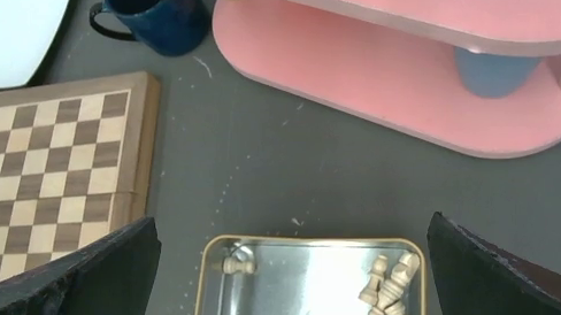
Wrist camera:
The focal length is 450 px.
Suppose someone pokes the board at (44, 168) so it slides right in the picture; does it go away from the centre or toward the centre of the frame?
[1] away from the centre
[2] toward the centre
[2]
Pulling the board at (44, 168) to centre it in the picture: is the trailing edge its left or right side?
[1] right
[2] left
[2]
